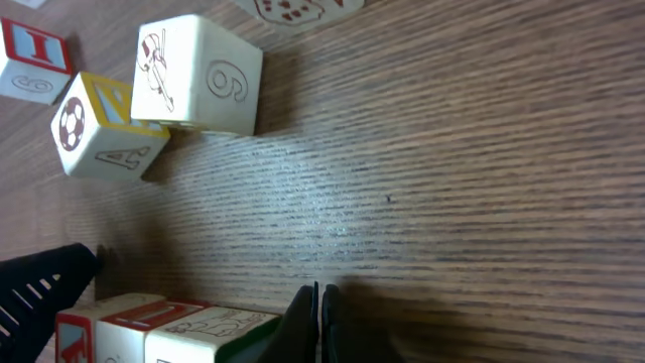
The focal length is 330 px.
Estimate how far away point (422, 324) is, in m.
0.084
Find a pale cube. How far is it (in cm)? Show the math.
Position in the image: (34, 56)
Edges: (35, 28), (35, 101)
Size in pixels = 101 - 28 = 73 px
Real size ≈ 4.1 cm
Distance = focal length × real size / size in pixels = 330 × 4.1 / 73 = 18.5 cm
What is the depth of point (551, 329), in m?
0.070
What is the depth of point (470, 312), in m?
0.079
